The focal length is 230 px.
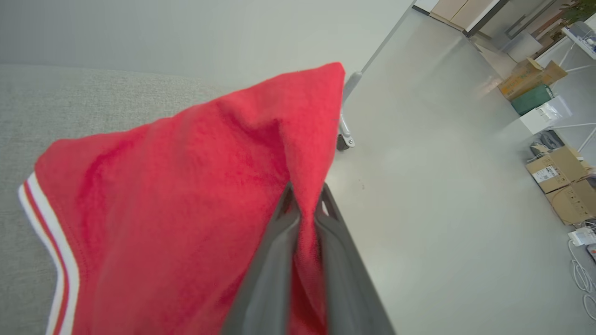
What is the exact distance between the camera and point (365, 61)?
765 millimetres

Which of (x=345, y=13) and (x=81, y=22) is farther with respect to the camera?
(x=345, y=13)

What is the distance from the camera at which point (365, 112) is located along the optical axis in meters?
1.037

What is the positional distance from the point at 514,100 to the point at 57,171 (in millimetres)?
2816

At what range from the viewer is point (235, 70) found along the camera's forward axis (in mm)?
637

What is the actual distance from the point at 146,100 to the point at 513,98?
108.56 inches

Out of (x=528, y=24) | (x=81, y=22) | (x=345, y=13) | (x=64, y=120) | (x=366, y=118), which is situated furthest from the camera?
(x=528, y=24)

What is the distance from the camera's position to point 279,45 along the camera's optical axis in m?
0.615

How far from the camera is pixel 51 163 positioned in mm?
140

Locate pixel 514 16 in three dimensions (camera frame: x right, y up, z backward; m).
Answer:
(2.801, 1.922, -2.800)

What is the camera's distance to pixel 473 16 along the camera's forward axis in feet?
8.178

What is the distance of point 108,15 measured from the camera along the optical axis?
0.432 m

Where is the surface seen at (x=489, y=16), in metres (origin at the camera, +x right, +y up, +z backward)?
(2.254, 1.748, -2.582)

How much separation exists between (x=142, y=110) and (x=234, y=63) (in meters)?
0.414

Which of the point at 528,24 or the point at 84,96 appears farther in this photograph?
the point at 528,24

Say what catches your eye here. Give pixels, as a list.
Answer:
- garment (186, 185)

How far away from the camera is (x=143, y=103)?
10.65 inches

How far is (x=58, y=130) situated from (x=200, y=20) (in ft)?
1.325
